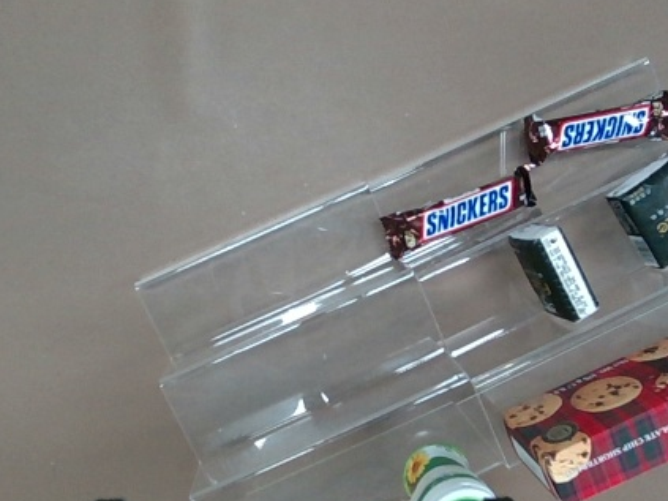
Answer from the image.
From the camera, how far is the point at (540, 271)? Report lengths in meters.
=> I'd estimate 0.481 m.
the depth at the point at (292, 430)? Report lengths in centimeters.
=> Its depth is about 57.1 cm.
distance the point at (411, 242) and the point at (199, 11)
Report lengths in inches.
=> Best guess: 10.7 in.
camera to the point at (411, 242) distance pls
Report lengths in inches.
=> Around 20.6 in.
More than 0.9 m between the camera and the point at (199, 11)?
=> Nope.
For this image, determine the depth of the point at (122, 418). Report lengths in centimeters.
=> It's about 58.1 cm away.
